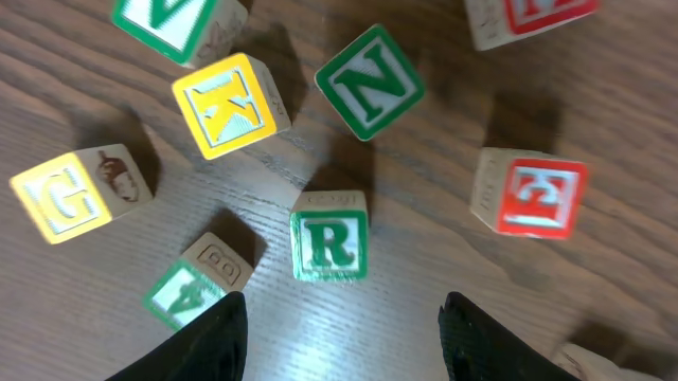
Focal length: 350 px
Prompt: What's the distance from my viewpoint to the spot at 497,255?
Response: The depth is 16.6 cm.

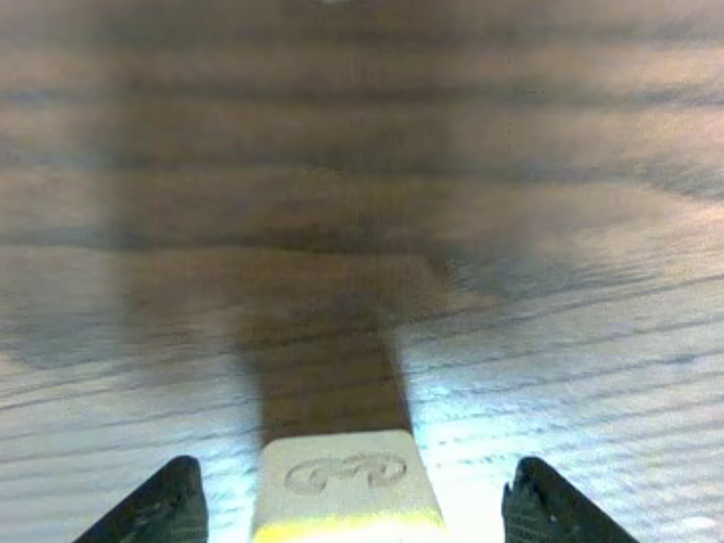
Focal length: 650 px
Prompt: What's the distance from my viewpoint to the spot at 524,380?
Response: The depth is 12.6 cm.

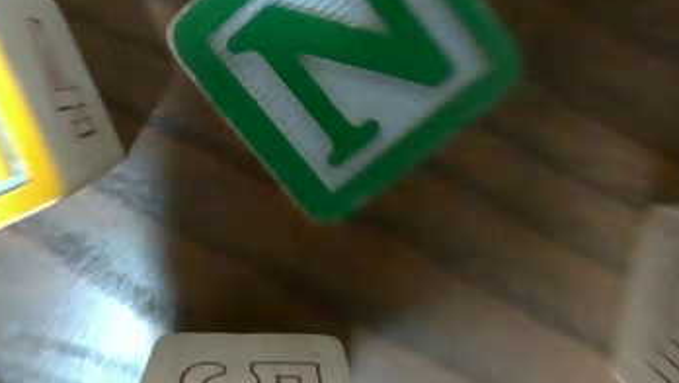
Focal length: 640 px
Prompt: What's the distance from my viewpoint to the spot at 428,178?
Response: The depth is 10.8 cm.

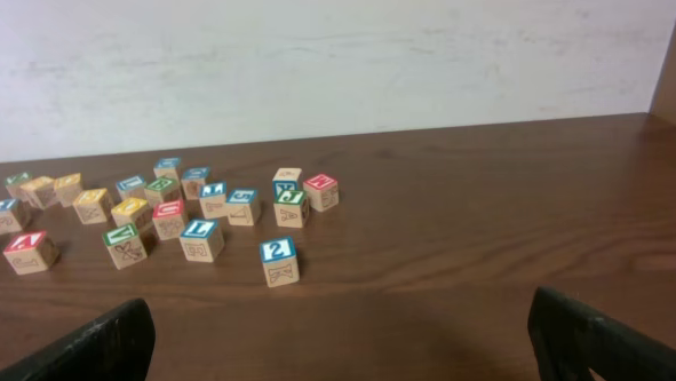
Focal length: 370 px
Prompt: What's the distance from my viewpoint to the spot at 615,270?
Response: The depth is 32.5 cm.

